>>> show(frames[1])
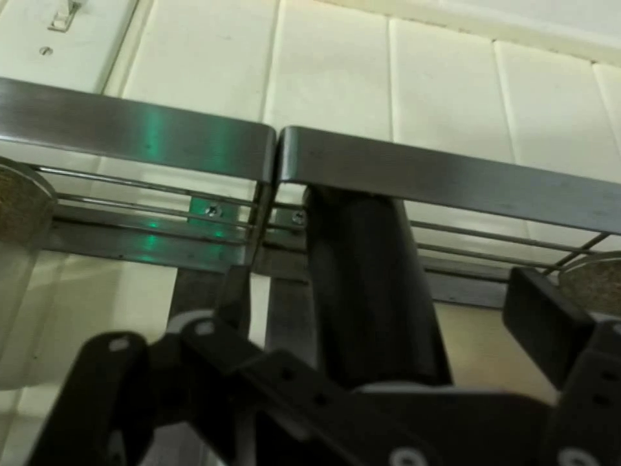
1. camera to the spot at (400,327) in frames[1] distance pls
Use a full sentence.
The depth at the spot at (400,327) in frames[1] is 0.137 m.
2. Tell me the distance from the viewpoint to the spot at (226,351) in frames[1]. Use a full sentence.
The z-distance from the camera to the spot at (226,351) in frames[1] is 0.105 m.
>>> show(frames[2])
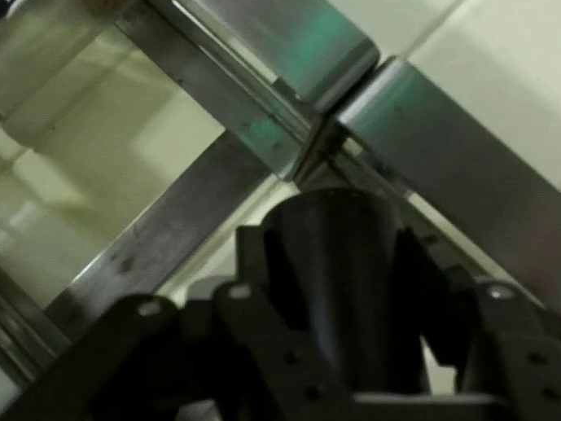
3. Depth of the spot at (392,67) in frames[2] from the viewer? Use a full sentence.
The distance from the camera to the spot at (392,67) in frames[2] is 0.158 m.
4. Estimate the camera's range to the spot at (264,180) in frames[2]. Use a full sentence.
Along the camera's viewing axis, the spot at (264,180) in frames[2] is 0.236 m out.
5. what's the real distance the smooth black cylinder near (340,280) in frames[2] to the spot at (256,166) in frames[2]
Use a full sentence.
A straight line from the smooth black cylinder near (340,280) in frames[2] to the spot at (256,166) in frames[2] would be 0.100 m long.
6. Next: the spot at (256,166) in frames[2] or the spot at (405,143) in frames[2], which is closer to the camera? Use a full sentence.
Looking at the spot at (256,166) in frames[2] and the spot at (405,143) in frames[2], the camera sits closer to the spot at (405,143) in frames[2].
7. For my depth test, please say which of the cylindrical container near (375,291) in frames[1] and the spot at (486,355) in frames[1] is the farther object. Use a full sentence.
As for the cylindrical container near (375,291) in frames[1] and the spot at (486,355) in frames[1], the farther away is the spot at (486,355) in frames[1].
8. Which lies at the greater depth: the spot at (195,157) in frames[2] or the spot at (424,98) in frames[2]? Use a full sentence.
Of the pair the spot at (195,157) in frames[2] and the spot at (424,98) in frames[2], the one farther out is the spot at (195,157) in frames[2].
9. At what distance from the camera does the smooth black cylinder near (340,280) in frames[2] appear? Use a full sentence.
The depth at the smooth black cylinder near (340,280) in frames[2] is 0.146 m.
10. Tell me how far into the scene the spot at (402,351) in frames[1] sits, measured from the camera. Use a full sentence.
Measured from the camera, the spot at (402,351) in frames[1] is 0.133 m away.
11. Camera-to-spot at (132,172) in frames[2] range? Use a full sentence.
The range from the camera to the spot at (132,172) in frames[2] is 0.232 m.
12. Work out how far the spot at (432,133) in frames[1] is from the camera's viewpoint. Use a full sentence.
Measured from the camera, the spot at (432,133) in frames[1] is 0.307 m away.
